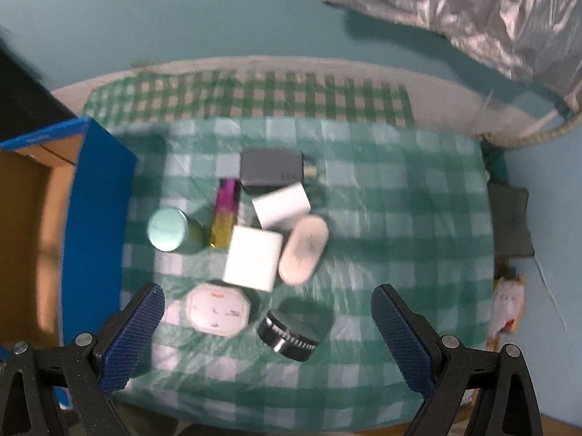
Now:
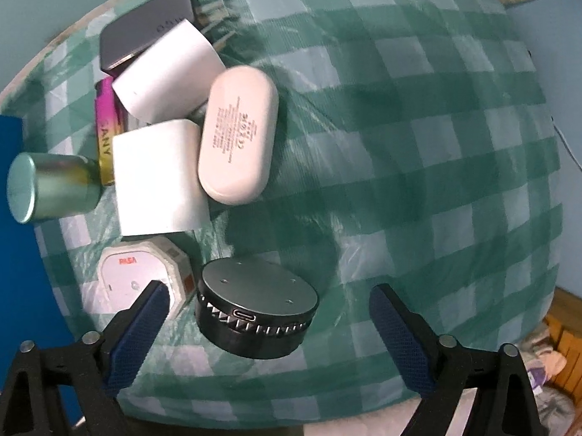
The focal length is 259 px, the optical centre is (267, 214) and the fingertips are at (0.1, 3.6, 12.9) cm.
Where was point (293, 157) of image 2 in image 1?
[325, 269]
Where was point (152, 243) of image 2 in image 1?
[237, 291]
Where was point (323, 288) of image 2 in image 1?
[321, 338]
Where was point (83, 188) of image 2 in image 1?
[193, 241]
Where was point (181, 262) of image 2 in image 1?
[249, 306]
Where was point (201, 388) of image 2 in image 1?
[219, 390]
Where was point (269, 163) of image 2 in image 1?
[314, 269]
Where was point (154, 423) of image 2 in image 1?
[163, 416]
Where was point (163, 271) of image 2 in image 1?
[239, 307]
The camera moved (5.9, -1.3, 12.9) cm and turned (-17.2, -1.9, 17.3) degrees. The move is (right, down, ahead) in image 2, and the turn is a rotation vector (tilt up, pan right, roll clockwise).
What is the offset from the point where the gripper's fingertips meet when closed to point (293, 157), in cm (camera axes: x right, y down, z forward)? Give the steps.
Match in image 1: (325, 269)
Lens distortion: too large to triangulate
Depth by eye ≈ 14.3 cm
Right of the camera = (x - centre x) * depth / focal length = (293 - 267) * 14.3 / 259 = 1.4 cm
Down from the camera = (y - centre y) * depth / focal length = (157 - 214) * 14.3 / 259 = -3.1 cm
From the fingertips = (right, down, depth) - fingertips = (1.4, -3.1, 14.3) - (0.1, 3.6, 12.9) = (1.3, -6.7, 1.4) cm
Between the fingers? no
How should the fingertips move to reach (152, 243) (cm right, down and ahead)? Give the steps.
Match in image 1: (237, 291)
Lens distortion: too large to triangulate
Depth by eye ≈ 14.4 cm
Right of the camera ≈ -6.9 cm
Down from the camera ≈ 1.8 cm
From the fingertips = (right, down, depth) - fingertips = (-6.9, 1.8, 14.4) - (0.1, 3.6, 12.9) = (-7.0, -1.8, 1.5) cm
Between the fingers? no
